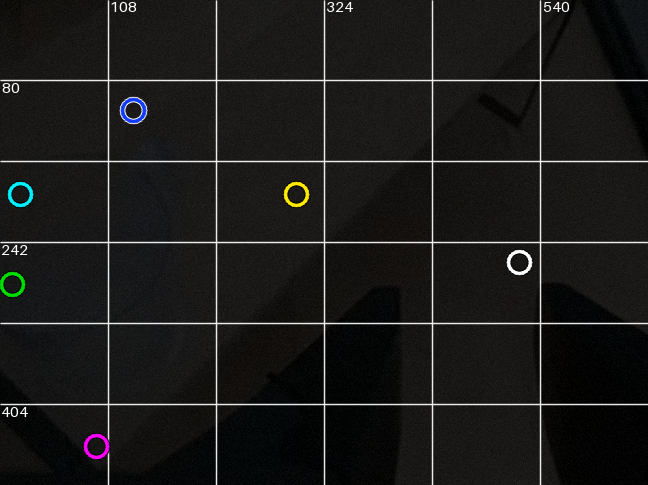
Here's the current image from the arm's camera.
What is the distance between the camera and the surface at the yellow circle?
Looks like 39.0cm.
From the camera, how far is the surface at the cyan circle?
Approximately 37.2cm.
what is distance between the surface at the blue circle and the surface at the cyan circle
7.3cm or so.
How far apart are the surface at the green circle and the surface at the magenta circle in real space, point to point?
The distance is about 8.3cm.
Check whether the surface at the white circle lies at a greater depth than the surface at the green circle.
yep
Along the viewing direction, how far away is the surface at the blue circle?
40.8cm, roughly.
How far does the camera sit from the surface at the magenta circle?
About 32.6cm.
